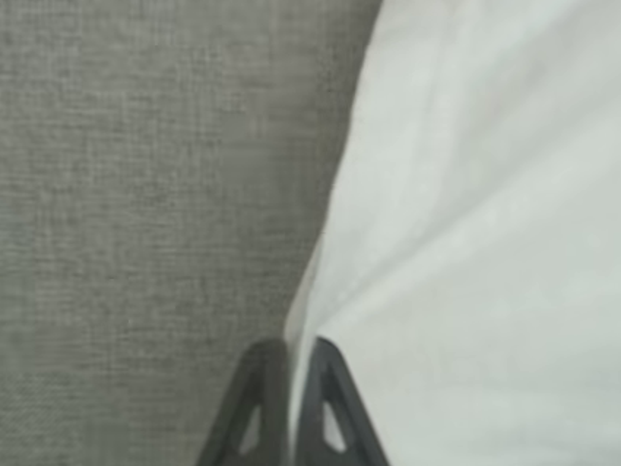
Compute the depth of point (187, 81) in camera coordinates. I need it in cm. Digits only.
15.7
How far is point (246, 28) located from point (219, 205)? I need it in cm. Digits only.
4.0
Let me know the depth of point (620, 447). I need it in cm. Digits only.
17.1
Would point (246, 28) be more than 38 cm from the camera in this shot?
No.
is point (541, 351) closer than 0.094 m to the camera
No.
